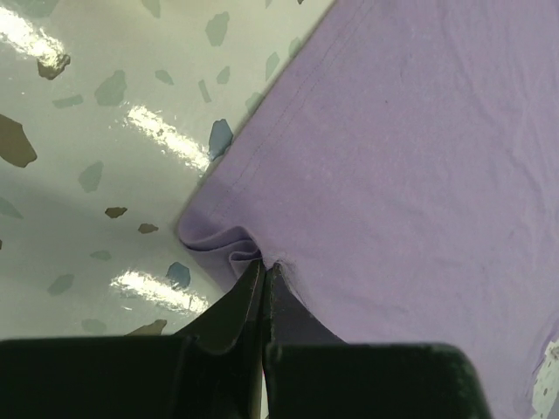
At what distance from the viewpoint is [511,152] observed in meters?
0.34

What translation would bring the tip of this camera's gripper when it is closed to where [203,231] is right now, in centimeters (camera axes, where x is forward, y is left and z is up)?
(3.0, 3.5, 1.4)

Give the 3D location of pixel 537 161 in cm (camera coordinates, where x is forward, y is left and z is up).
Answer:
(38.1, -28.6, 5.8)

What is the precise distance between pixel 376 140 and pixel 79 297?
0.20m

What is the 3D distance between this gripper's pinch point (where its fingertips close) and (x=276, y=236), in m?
0.06

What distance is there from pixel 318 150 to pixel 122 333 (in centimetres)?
14.6

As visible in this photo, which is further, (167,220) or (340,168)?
(340,168)

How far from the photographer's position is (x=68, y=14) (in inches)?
5.09

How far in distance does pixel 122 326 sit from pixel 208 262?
0.05 m

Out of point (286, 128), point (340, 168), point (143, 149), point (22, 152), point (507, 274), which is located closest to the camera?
point (22, 152)

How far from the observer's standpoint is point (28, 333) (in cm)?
14.5

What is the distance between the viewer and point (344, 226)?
235 millimetres

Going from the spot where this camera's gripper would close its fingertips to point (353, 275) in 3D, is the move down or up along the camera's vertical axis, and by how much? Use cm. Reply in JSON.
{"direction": "down", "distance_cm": 2.2}

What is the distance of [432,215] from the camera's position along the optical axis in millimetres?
290

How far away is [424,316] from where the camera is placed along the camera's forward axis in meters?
0.32

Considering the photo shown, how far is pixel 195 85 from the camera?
161mm

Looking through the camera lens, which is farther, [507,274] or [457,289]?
[507,274]

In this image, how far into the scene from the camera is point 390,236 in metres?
0.27

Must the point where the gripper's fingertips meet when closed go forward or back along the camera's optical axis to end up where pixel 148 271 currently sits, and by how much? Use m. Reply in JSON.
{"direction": "forward", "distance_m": 0.020}

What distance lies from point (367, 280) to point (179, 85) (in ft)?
0.62

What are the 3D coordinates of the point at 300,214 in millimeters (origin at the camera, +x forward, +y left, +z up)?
(211, -10, -1)

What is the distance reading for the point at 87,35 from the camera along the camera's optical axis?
0.13 metres

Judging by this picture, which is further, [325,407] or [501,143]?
[501,143]

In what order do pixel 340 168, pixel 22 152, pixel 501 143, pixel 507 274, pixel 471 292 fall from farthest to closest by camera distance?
pixel 507 274, pixel 471 292, pixel 501 143, pixel 340 168, pixel 22 152

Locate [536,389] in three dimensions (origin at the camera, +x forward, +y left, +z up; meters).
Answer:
(0.570, -0.425, -0.300)

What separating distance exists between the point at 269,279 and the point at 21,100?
11.5 centimetres

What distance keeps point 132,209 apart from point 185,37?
0.08m
